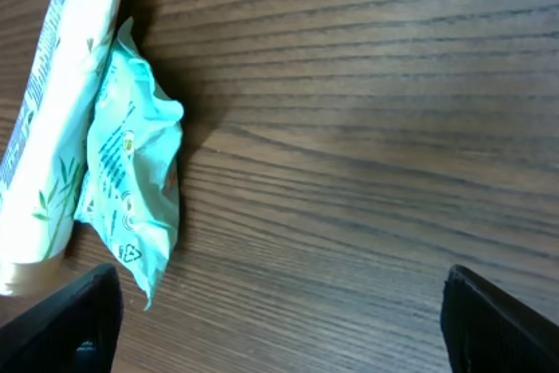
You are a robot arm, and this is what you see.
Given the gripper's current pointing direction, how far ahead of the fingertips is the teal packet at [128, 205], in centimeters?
Approximately 10.2 cm.
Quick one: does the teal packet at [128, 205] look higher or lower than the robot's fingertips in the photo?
Higher.
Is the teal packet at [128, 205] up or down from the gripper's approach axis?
Down.
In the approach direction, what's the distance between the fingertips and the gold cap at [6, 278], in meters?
Approximately 0.114 m.
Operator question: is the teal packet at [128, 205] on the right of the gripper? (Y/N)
N.
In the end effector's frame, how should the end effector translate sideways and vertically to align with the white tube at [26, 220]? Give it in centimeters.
Left: 13.6 cm / down: 6.8 cm.
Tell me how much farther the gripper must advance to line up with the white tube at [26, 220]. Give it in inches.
Approximately 4.6 in.
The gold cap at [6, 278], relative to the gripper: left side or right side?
Left.
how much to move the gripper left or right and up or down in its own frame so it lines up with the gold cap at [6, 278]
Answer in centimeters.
Left: 15.6 cm / down: 10.7 cm.
